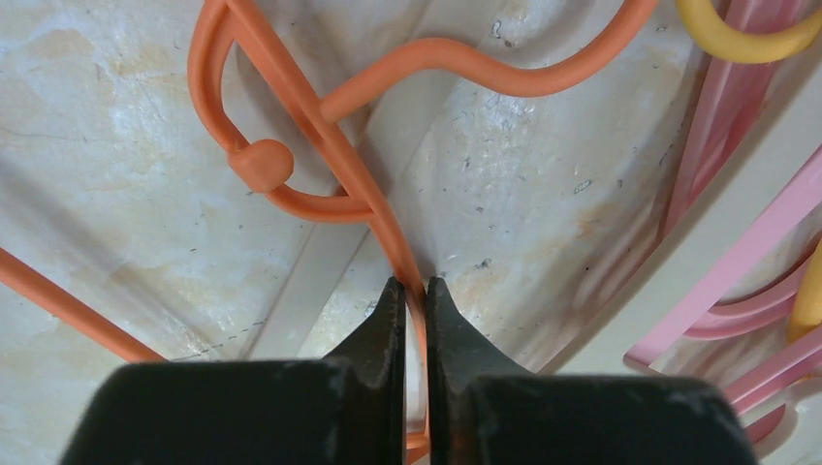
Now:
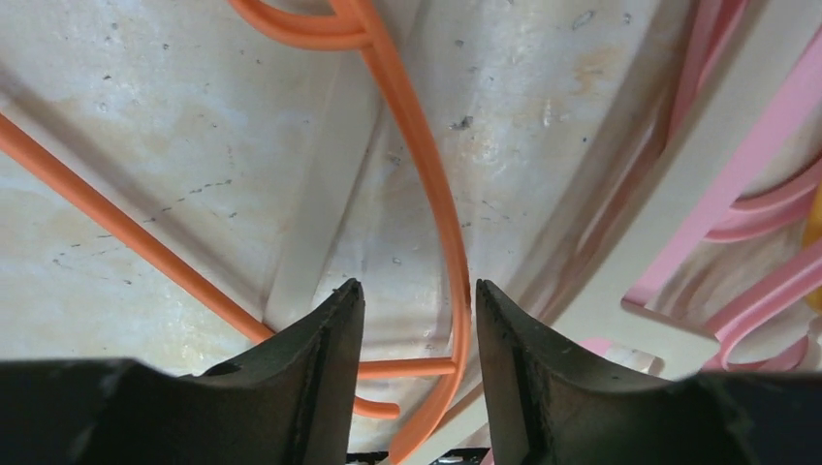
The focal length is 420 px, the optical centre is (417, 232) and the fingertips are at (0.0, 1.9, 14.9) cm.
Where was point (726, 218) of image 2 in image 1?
[705, 320]
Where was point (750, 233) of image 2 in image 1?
[732, 332]
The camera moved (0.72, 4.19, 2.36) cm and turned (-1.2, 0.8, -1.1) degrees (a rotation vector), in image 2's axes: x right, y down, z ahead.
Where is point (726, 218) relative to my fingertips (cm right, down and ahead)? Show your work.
Same point in image 1: (705, 320)
Lens distortion: small
Corrected for the turn = (705, 320) rotated by (1.2, -0.8, 1.1) degrees = (694, 315)
Disparity in y = 315 − 218 = 97 px
Pixels from centre = 315 − 232 = 83 px
Depth = (focal length × move down − pixels from centre × move ahead) / disparity = (420 × 4.19 − 83 × 2.36) / 97 = (1759.8 − 195.88) / 97 = 1563.92 / 97 = 16.1 cm
Right of the camera ≈ 12.0 cm
Down from the camera ≈ -0.5 cm
Offset = (right, down, depth) − fingertips = (12.0, -0.5, 16.1) − (0.0, 1.9, 14.9) = (12.0, -2.4, 1.2) cm
If I closed now, would that point be between the fingertips? no
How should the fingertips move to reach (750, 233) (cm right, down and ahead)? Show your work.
Same point in image 1: (732, 332)
Lens distortion: small
Corrected for the turn = (732, 332) rotated by (1.2, -0.8, 1.1) degrees = (720, 328)
Disparity in y = 328 − 233 = 95 px
Pixels from centre = 328 − 232 = 96 px
Depth = (focal length × move down − pixels from centre × move ahead) / disparity = (420 × 4.19 − 96 × 2.36) / 95 = (1759.8 − 226.56) / 95 = 1533.24 / 95 = 16.1 cm
Right of the camera = (x − centre x) × depth / focal length = (750 − 417) × 16.1 / 420 = 12.8 cm
Down from the camera = (y − centre y) × depth / focal length = (233 − 232) × 16.1 / 420 = 0.0 cm
Offset = (right, down, depth) − fingertips = (12.8, 0.0, 16.1) − (0.0, 1.9, 14.9) = (12.8, -1.9, 1.2) cm
If I closed now, would that point be between the fingertips? no
